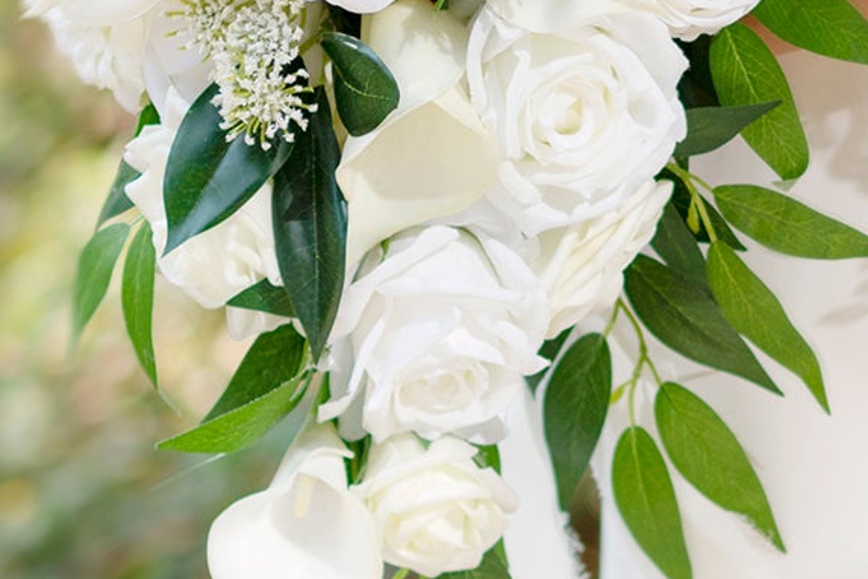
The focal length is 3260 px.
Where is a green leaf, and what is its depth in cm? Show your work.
Position in the image: (311, 225)
Opposite edges: (312, 96), (315, 355)
Apparent size = √((315 − 312)² + (355 − 96)²) = 259 px
Actual size ≈ 7.4 cm
Distance = focal length × actual size ÷ apparent size = 3260 × 7.4 ÷ 259 = 93.1 cm
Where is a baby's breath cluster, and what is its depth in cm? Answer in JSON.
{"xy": [237, 28], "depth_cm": 92.1}
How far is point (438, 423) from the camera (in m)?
0.924
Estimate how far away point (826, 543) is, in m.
1.135
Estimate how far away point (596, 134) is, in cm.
92.9
